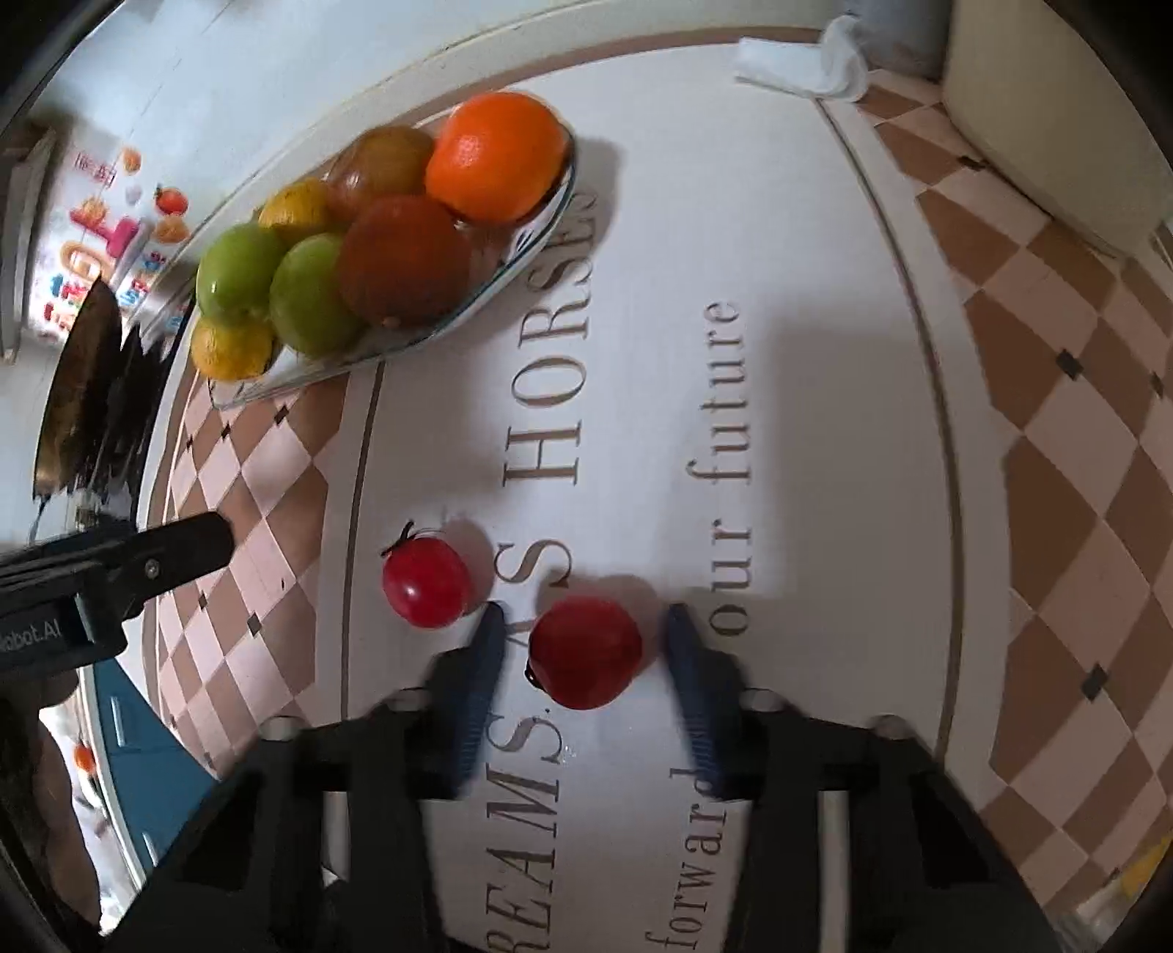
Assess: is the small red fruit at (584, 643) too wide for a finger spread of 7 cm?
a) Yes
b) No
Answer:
b
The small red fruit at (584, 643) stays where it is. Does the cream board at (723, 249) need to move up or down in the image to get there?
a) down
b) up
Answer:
a
